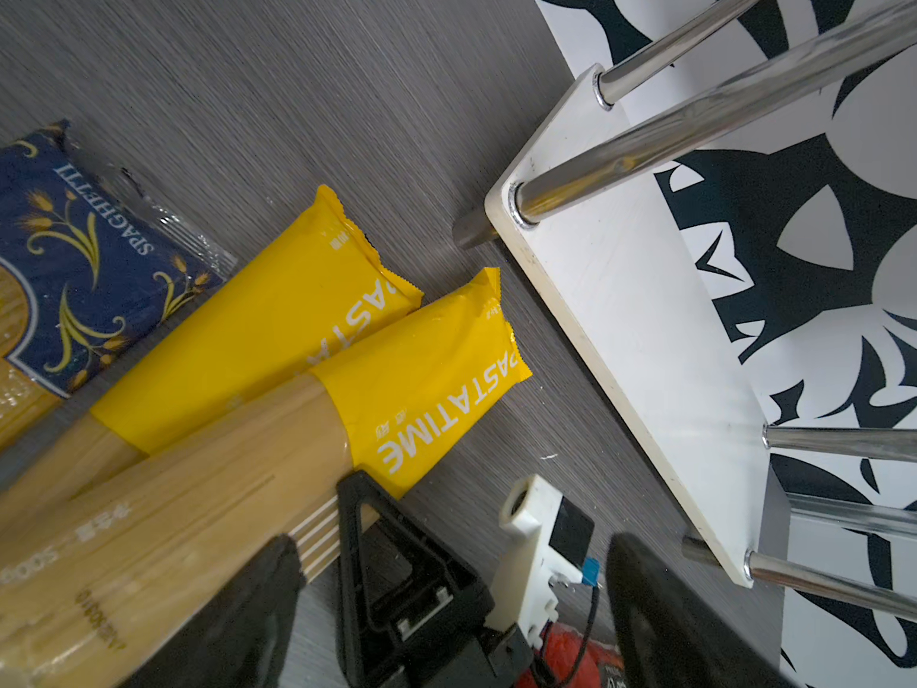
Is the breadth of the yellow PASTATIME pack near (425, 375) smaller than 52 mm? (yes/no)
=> no
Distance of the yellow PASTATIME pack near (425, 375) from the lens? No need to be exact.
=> 23 cm
